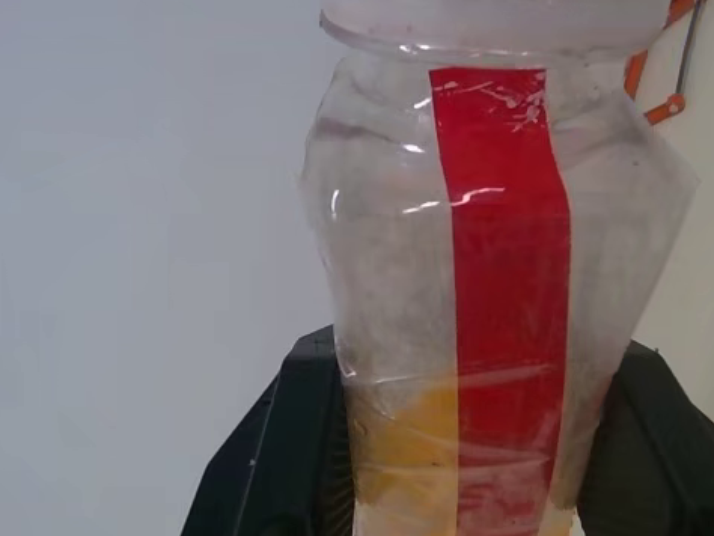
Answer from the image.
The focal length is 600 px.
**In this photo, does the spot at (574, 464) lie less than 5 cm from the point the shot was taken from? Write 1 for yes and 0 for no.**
0

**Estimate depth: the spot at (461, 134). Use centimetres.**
Roughly 6.4 cm.

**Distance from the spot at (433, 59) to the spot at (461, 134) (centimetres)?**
Roughly 0.9 cm.

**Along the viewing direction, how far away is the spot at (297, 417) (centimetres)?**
Roughly 6.7 cm.

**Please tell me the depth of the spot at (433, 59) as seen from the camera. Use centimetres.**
Roughly 6.5 cm.

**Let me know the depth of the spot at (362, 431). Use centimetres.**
Roughly 7.3 cm.

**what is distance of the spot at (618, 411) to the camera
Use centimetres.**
Roughly 6.7 cm.

